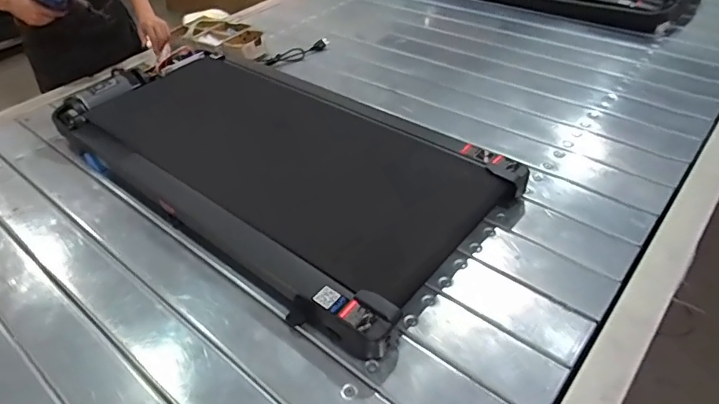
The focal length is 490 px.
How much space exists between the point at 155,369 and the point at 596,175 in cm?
94.7

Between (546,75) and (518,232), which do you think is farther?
(546,75)

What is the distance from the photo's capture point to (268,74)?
1.305 meters

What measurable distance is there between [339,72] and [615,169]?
2.903 ft

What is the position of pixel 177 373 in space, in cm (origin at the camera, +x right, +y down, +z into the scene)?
(-27.8, 26.2, 74.7)

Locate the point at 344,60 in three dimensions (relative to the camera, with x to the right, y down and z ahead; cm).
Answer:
(-5.1, -48.1, 167.2)

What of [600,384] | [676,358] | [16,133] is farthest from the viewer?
[676,358]

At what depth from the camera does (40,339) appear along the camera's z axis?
0.818 meters

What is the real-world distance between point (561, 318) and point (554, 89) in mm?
979

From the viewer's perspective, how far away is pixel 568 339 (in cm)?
76.9

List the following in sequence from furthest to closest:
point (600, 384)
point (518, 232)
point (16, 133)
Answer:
point (16, 133)
point (518, 232)
point (600, 384)

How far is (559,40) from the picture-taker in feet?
5.644

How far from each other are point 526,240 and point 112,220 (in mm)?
852

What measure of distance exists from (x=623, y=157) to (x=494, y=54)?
0.722 meters

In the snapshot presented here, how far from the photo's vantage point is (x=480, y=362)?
725 millimetres

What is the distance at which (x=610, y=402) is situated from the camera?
2.197ft

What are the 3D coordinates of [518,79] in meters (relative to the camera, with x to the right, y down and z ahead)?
(0.531, -0.409, 1.654)

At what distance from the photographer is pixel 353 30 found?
2.044m

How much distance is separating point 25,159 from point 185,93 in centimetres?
45.6

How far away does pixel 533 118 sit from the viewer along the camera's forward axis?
1273 millimetres

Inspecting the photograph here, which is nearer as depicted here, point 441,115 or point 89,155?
point 89,155

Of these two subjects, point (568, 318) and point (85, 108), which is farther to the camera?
point (85, 108)

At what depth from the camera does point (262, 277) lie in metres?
0.836
